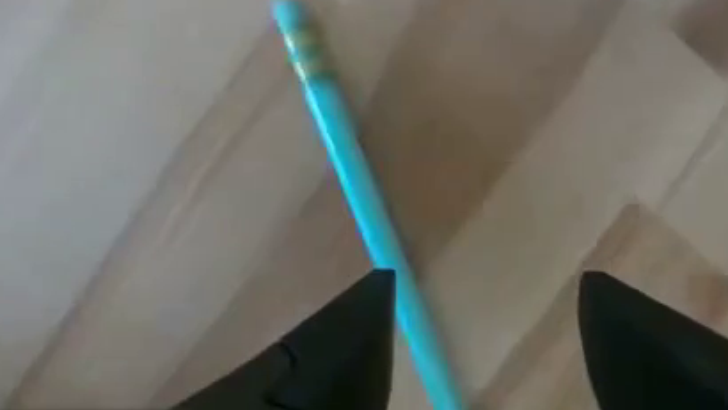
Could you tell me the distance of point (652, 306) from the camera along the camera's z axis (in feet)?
0.277

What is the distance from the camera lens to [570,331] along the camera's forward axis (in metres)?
0.148

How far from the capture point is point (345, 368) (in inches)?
2.76

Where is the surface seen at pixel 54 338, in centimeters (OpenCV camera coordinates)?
(-7.5, 3.3, 15.3)

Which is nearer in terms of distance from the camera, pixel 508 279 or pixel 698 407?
pixel 698 407

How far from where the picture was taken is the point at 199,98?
0.468 ft

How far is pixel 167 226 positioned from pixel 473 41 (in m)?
0.087

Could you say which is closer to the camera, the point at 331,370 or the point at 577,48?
the point at 331,370

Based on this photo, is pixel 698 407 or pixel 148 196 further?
pixel 148 196

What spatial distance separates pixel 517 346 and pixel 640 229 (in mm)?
45

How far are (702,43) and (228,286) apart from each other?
135mm

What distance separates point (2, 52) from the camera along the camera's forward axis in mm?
143

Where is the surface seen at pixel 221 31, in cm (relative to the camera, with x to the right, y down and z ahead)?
(-3.3, -4.1, 14.0)

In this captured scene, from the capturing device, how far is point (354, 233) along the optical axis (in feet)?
0.479

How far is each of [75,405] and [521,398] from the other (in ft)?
0.375

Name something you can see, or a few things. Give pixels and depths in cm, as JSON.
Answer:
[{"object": "teal pencil", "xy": [361, 215], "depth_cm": 14.5}]

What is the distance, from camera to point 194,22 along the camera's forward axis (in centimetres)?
14.0

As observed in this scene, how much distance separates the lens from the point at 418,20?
0.452ft
